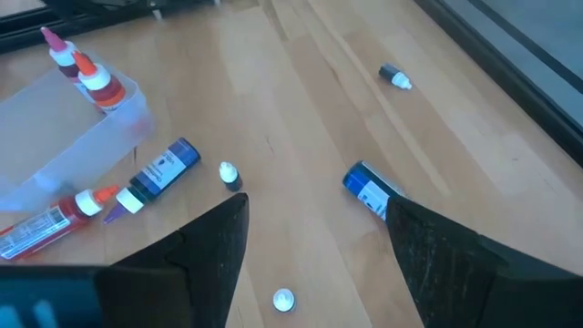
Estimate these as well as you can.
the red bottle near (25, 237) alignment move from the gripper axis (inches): left by 11, down by 5
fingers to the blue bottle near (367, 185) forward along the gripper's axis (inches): 7
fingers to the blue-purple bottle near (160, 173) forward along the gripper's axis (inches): 8
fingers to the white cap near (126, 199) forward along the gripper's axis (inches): 7
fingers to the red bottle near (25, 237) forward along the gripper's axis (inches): 6
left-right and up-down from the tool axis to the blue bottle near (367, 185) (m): right by 0.07, down by 0.07
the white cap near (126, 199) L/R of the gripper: left
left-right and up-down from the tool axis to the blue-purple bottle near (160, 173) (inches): left by 6, down by 3
